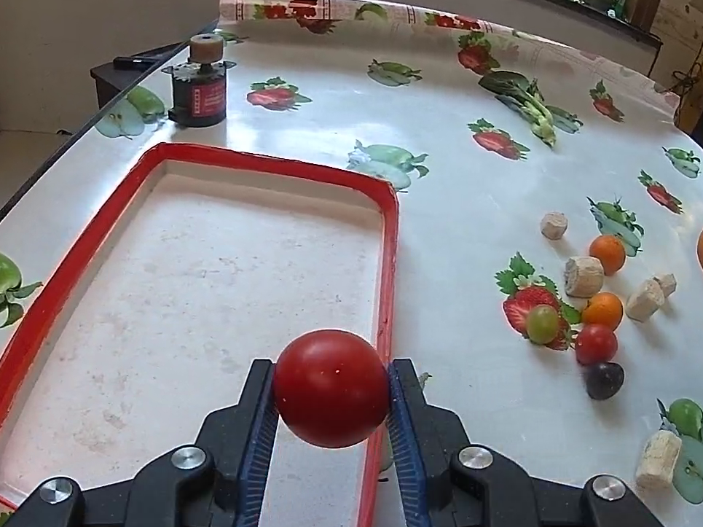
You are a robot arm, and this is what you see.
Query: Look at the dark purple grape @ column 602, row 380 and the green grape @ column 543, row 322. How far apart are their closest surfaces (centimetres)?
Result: 3.2 cm.
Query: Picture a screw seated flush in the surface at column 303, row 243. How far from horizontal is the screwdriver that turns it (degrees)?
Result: 89°.
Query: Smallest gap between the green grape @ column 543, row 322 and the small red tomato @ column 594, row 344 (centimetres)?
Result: 1.5 cm.
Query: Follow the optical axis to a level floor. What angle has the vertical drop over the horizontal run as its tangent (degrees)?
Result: 45°.
